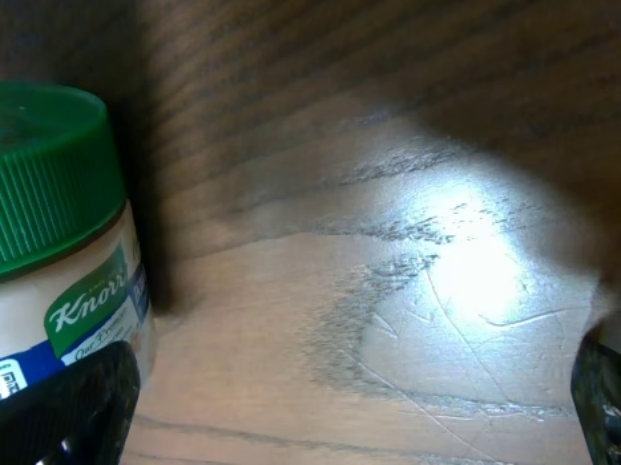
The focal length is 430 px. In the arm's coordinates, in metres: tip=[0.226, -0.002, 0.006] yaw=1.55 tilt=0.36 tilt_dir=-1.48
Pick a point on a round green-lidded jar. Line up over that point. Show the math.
Round green-lidded jar: at (39, 296)
Spot straight below the gripper: (378, 323)
Offset right in the image ≈ -0.057 m
Offset up in the image ≈ 0.023 m
Image right, in the arm's axes = (cos(yaw), sin(yaw)) = (cos(1.55), sin(1.55)) = (0.021, 1.000)
Image up, in the arm's axes = (-sin(yaw), cos(yaw)) = (-1.000, 0.021)
Move = offset right × image right + offset up × image up = -0.057 × (0.021, 1.000) + 0.023 × (-1.000, 0.021) = (-0.024, -0.057) m
New position = tip + move = (0.226, -0.002) + (-0.024, -0.057) = (0.202, -0.059) m
Length of the move = √((-0.024)² + (-0.057)²) = 0.062 m
Lined up already (within 0.02 m)? 0.062 ≥ 0.02, so no
